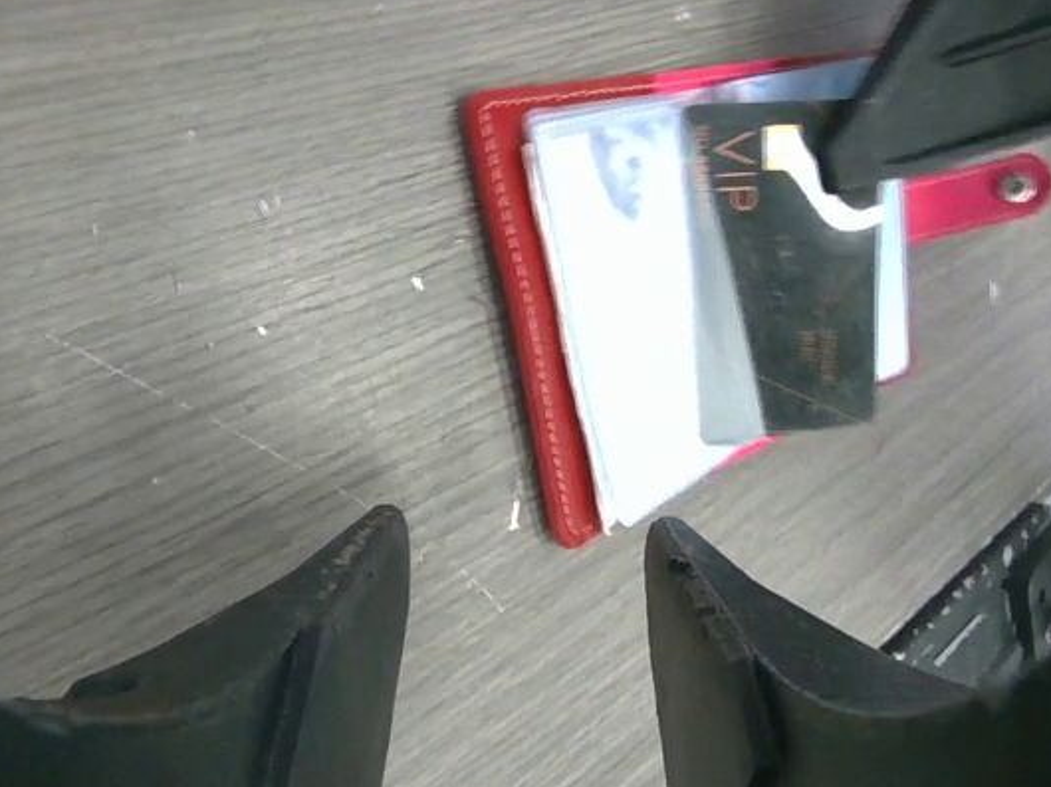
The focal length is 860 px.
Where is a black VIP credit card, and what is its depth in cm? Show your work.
Pixel: (802, 264)
Opposite edges: (758, 104), (847, 423)
Apparent span = sqrt((847 - 758)^2 + (423 - 104)^2) = 331 px
Actual span ≈ 8.7 cm
Depth = focal length * actual span / apparent span = 860 * 8.7 / 331 = 22.6 cm
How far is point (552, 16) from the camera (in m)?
0.19
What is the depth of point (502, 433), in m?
0.19
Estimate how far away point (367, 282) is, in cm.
17.1
